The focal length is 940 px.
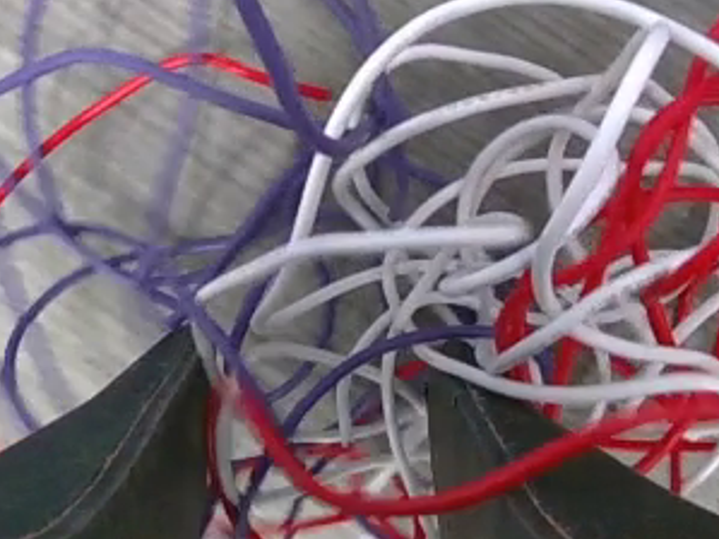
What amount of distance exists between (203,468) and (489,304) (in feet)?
0.17

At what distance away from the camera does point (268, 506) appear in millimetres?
176

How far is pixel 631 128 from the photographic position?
0.432 ft

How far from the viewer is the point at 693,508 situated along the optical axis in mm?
83

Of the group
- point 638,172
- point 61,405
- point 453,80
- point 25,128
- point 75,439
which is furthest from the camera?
point 61,405

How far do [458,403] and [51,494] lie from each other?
5.4cm

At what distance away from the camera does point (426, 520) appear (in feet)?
0.54

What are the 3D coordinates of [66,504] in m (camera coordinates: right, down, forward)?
(-0.026, 0.020, 0.082)

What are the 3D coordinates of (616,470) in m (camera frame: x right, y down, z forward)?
(0.025, 0.020, 0.093)

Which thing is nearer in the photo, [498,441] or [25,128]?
[498,441]

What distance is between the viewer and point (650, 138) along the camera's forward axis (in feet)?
0.39

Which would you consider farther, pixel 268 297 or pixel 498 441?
pixel 268 297

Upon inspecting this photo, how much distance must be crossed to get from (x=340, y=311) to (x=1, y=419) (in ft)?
0.27

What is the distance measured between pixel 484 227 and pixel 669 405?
34mm

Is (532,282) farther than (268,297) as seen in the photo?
No

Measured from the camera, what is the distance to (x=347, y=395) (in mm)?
151

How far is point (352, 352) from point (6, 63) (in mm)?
78

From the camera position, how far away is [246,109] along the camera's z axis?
15.3cm

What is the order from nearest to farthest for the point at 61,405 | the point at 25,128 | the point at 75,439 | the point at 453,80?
1. the point at 75,439
2. the point at 453,80
3. the point at 25,128
4. the point at 61,405

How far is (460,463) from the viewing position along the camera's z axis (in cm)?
11.7

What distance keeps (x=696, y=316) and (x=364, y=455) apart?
0.06 meters

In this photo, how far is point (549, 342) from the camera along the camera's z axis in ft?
0.40

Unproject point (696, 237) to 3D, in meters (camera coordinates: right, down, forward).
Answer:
(0.050, -0.005, 0.142)
